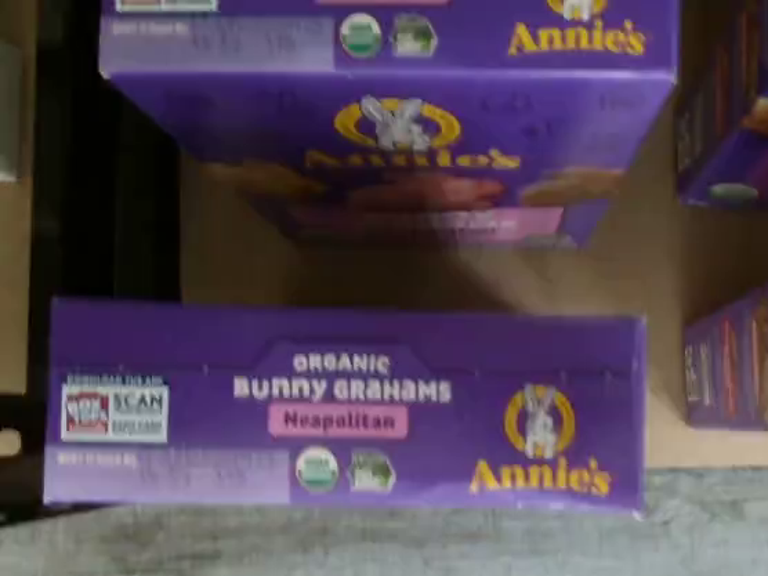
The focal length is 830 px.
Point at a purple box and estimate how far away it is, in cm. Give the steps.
Position in the image: (459, 120)
Edges: (159, 122), (651, 122)
Size in the image = 651 - 159 = 492 px
Actual size ≈ 13.5 cm
Distance from the camera = focal length * actual size / size in the image = 830 * 13.5 / 492 = 22.8 cm
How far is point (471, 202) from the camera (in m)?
0.302
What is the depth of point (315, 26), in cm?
19.9
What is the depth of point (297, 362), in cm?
18.9
